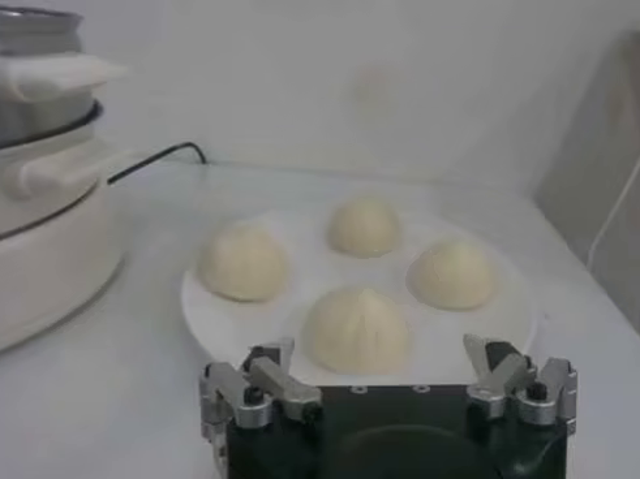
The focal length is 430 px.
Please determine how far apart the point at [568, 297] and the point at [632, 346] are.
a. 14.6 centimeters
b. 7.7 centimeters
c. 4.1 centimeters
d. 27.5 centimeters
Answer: b. 7.7 centimeters
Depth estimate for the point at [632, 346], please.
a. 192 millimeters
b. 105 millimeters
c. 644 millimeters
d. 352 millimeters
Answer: d. 352 millimeters
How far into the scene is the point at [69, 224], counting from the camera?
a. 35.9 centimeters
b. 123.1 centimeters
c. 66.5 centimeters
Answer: a. 35.9 centimeters
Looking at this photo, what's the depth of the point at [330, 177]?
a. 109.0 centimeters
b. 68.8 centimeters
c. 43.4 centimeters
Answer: b. 68.8 centimeters
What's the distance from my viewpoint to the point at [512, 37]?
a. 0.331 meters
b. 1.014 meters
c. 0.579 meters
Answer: c. 0.579 meters
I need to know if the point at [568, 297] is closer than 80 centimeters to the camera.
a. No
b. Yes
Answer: b. Yes
